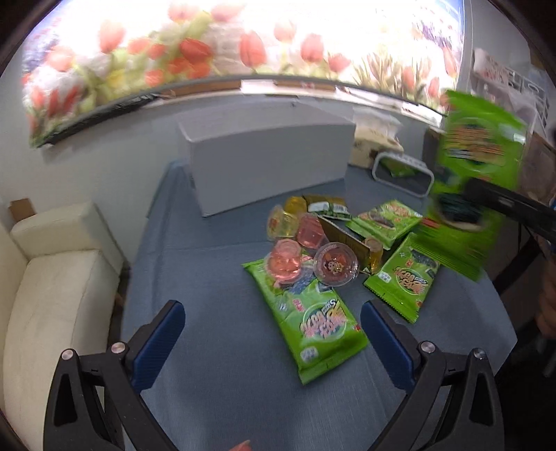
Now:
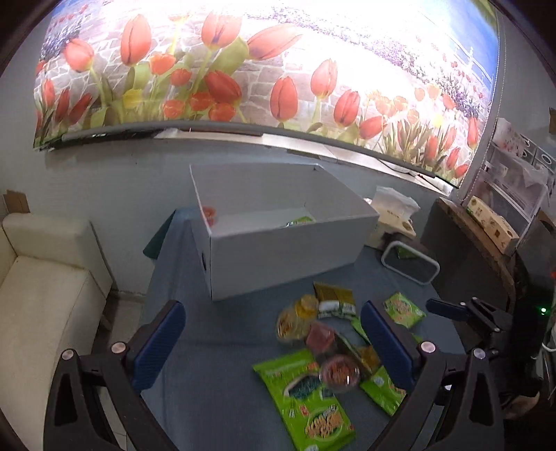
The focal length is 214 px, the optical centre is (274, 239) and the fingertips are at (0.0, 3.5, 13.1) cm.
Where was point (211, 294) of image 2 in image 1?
[201, 210]
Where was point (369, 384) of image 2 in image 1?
[375, 281]
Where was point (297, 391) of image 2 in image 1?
[290, 285]
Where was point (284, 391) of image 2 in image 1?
[274, 283]
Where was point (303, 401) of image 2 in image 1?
[297, 294]
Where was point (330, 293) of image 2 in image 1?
[319, 198]
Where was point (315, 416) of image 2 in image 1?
[312, 312]
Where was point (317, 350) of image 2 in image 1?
[309, 245]
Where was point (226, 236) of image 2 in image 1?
[206, 139]
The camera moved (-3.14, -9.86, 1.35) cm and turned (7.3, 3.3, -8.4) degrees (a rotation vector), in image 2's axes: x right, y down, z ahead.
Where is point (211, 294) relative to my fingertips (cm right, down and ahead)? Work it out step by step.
Same point in image 1: (201, 210)
Lens distortion: too large to triangulate
Depth by eye: about 27.9 cm
Right of the camera: about -8.7 cm
Down from the camera: about 7.5 cm
From the fingertips = (right, down, depth) - fingertips = (-8.7, 7.5, 27.9) - (0.0, 3.5, 13.1) = (-8.7, 4.0, 14.8) cm
Between the fingers? no
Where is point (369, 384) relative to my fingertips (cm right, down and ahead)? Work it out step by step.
Same point in image 1: (375, 281)
Lens distortion: too large to triangulate
Depth by eye: about 21.5 cm
Right of the camera: about 12.6 cm
Down from the camera: about 19.2 cm
From the fingertips = (right, down, depth) - fingertips = (12.6, 19.2, 21.5) - (0.0, 3.5, 13.1) = (12.6, 15.7, 8.4) cm
Between the fingers? no
